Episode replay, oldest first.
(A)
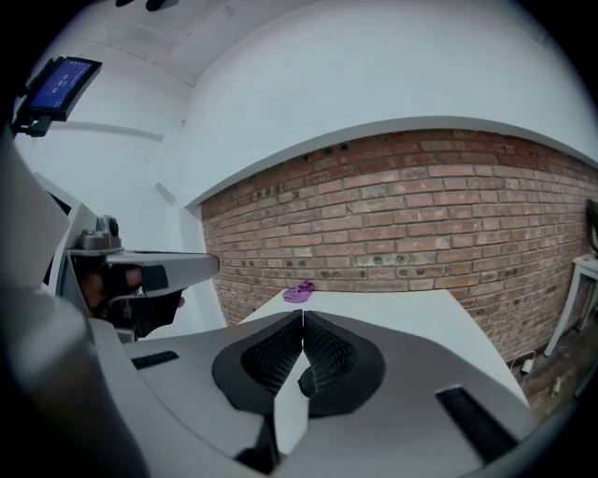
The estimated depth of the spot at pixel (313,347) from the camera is 8.5 centimetres.
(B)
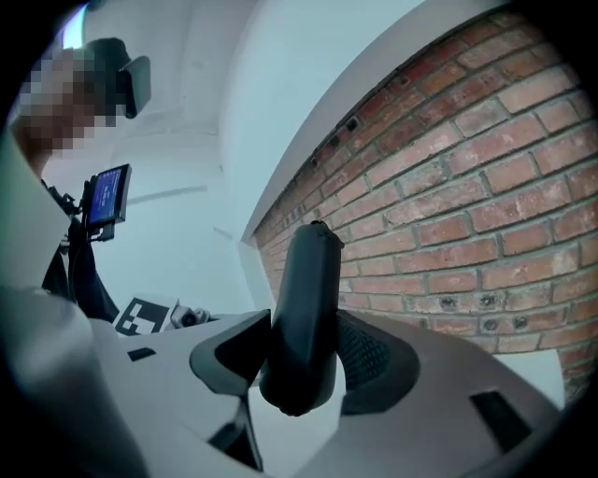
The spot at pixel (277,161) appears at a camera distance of 42.3 centimetres.
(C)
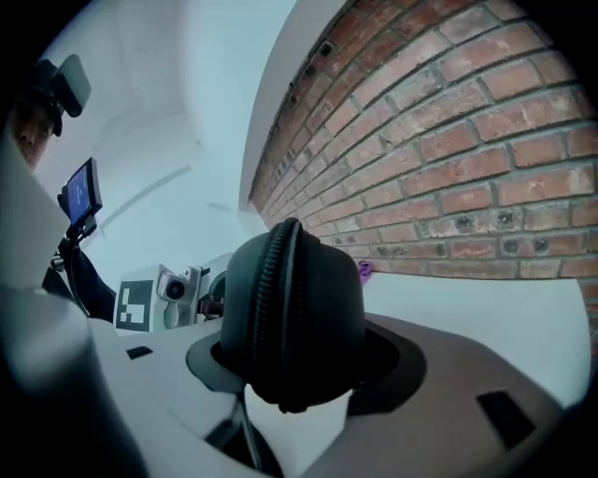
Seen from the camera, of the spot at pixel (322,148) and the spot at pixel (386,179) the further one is the spot at pixel (322,148).
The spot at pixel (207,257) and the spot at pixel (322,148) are 140.2 centimetres apart.
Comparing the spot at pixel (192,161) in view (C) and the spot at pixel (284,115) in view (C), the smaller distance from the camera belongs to the spot at pixel (284,115) in view (C).
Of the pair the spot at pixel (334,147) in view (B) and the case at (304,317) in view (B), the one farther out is the spot at pixel (334,147) in view (B).
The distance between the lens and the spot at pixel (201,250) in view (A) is 110.3 centimetres.
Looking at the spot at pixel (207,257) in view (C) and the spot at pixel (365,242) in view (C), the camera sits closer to the spot at pixel (365,242) in view (C).
